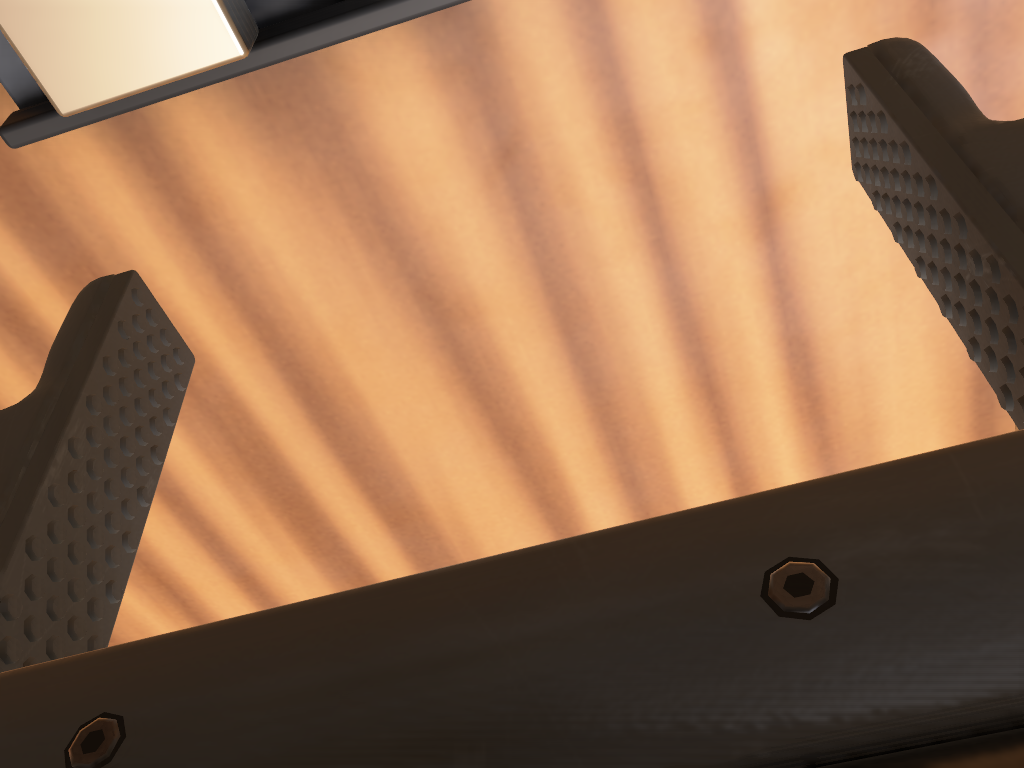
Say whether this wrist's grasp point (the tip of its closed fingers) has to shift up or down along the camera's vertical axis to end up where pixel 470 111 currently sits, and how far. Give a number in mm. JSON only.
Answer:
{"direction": "up", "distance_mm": 54}

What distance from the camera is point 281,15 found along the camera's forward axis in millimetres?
258

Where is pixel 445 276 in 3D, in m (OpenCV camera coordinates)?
(-0.022, -0.036, 0.328)

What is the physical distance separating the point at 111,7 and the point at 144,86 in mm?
20

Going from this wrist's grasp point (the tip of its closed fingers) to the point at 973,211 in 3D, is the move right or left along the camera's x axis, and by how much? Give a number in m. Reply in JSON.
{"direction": "right", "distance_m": 0.053}

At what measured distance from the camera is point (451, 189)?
0.305 meters

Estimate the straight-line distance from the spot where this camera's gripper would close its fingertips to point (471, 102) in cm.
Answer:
14.4

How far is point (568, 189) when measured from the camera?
30.5 cm

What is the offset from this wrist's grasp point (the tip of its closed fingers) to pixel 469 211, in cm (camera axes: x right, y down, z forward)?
(-1.0, -2.9, 15.8)

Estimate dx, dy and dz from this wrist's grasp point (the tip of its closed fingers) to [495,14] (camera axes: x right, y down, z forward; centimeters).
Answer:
(-0.1, -7.5, 11.5)

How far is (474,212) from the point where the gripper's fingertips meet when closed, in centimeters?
16.1

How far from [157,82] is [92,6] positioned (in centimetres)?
2.2

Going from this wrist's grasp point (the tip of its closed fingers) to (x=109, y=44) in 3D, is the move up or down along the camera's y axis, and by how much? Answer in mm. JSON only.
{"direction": "up", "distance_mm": 57}

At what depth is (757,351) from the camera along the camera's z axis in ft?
1.147

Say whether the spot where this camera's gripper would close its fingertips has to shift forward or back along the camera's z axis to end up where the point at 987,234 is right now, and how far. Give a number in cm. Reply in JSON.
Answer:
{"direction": "back", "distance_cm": 5.1}

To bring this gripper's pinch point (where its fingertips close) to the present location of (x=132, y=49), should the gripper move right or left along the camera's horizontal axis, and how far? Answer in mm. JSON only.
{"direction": "left", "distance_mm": 89}

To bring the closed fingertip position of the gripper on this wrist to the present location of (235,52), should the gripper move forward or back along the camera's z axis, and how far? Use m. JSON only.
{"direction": "forward", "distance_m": 0.087}

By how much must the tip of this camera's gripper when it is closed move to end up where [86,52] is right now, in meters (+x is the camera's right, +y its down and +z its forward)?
(-0.101, -0.056, 0.087)

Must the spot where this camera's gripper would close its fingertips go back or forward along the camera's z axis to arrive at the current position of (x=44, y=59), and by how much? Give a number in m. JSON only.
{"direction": "forward", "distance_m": 0.089}

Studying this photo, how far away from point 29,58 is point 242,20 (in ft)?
0.175
